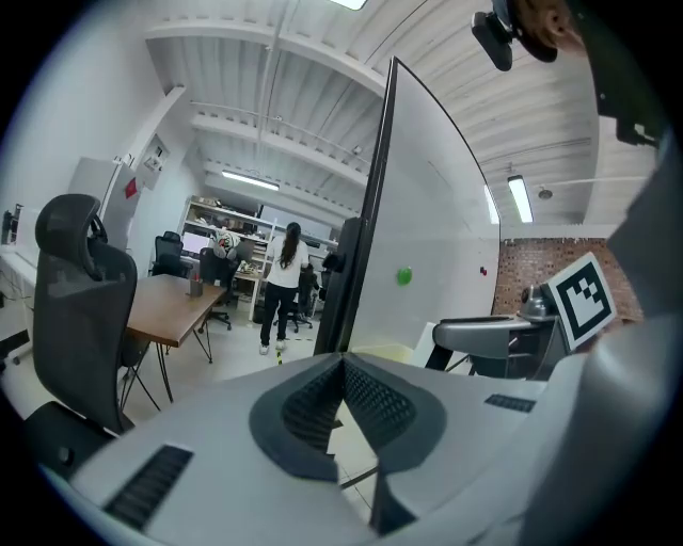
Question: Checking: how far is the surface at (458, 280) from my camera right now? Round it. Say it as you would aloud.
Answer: forty-one centimetres

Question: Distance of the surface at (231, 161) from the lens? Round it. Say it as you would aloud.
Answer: two hundred seventy-four centimetres

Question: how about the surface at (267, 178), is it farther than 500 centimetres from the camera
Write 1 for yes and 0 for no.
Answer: 0

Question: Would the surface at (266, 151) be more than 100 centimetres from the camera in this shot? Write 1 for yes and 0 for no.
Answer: 1

